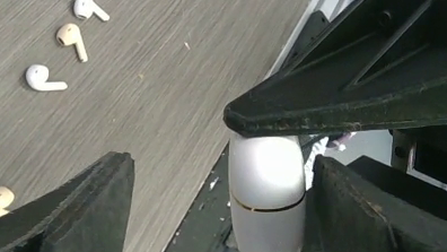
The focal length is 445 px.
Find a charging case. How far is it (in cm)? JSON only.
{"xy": [266, 197], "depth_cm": 12.1}
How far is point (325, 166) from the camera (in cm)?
12.9
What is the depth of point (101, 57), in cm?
36.9
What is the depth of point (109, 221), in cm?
12.1
